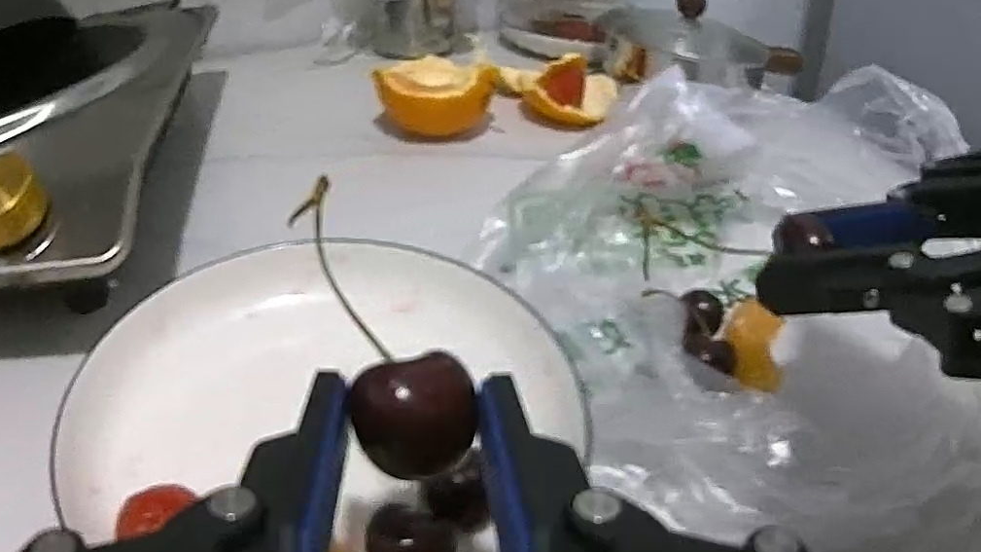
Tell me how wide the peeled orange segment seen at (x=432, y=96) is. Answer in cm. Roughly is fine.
8
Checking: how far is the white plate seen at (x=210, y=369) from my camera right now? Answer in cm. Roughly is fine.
23
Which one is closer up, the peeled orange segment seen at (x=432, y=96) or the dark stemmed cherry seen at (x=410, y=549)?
dark stemmed cherry
